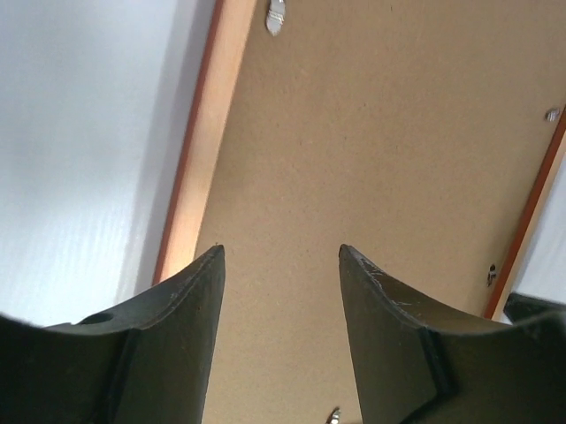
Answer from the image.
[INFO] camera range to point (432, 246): 289 millimetres
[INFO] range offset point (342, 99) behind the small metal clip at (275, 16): 32 millimetres
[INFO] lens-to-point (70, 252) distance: 167 millimetres
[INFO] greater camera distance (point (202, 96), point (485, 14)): Point (485, 14)
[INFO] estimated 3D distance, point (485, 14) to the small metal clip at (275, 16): 170 millimetres
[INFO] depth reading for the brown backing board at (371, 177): 238 millimetres
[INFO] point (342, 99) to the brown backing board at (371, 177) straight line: 57 millimetres
